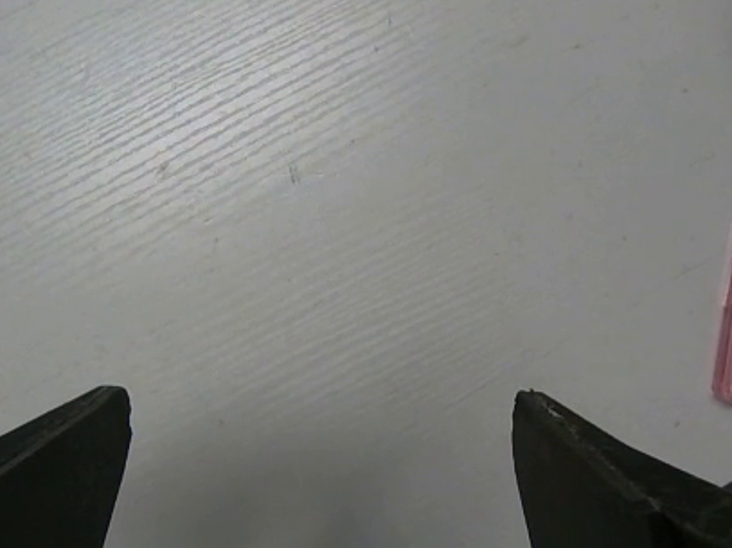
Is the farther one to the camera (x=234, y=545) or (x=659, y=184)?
(x=659, y=184)

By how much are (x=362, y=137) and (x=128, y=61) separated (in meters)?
0.090

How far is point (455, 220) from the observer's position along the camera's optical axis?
11.13 inches

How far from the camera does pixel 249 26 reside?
0.880 feet

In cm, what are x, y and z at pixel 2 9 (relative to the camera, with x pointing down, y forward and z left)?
(-9.4, 25.3, 13.0)

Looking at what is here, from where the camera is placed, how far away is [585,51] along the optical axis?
29.1cm

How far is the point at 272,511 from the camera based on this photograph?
0.890 feet

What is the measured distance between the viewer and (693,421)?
0.302 m

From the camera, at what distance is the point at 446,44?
281 millimetres

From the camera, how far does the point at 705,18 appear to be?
0.300 meters

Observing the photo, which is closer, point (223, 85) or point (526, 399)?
point (526, 399)

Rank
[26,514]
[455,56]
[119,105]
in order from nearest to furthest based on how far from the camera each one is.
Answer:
[26,514] < [119,105] < [455,56]

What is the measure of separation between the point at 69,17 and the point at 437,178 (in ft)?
0.486

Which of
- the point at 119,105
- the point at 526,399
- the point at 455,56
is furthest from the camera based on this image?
the point at 455,56

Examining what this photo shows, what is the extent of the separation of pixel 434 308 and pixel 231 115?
0.107 m

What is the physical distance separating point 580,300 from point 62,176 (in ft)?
0.680

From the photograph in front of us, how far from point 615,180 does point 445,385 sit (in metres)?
0.109

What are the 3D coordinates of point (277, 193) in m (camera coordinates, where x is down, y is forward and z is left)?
(-0.030, 0.271, 0.034)

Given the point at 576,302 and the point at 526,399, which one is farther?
the point at 576,302

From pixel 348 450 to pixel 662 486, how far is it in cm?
19.5

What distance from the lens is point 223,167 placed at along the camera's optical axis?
0.877 ft

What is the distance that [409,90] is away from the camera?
27.9 cm

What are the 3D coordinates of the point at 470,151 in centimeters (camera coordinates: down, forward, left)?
(-4.8, 28.3, -4.1)
